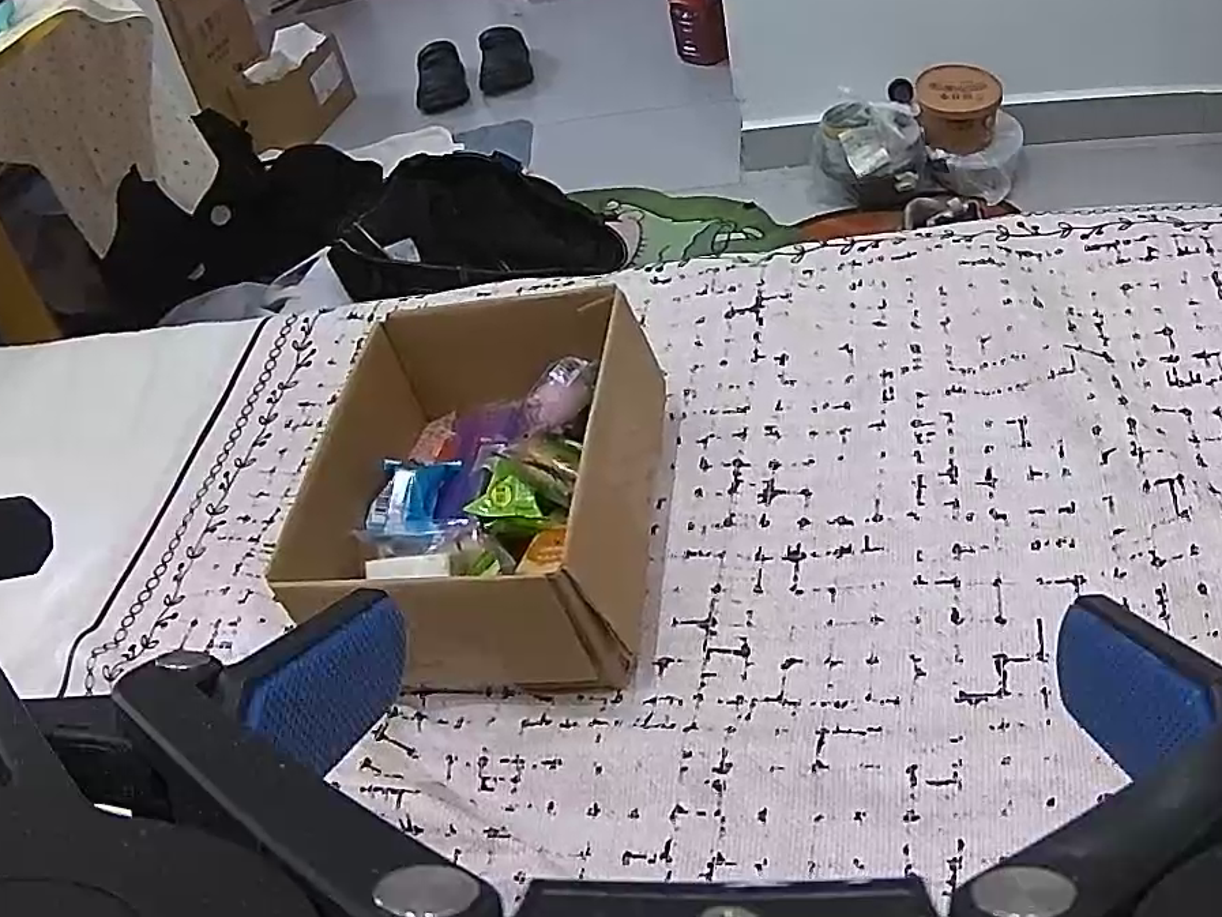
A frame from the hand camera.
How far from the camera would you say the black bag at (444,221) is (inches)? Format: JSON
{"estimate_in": 52.7}

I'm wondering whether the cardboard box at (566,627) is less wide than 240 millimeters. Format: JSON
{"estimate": true}

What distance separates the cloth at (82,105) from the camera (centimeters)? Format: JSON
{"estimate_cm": 113.4}

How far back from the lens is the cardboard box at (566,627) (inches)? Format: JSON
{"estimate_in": 16.9}

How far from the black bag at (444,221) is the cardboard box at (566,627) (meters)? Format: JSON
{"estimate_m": 1.009}

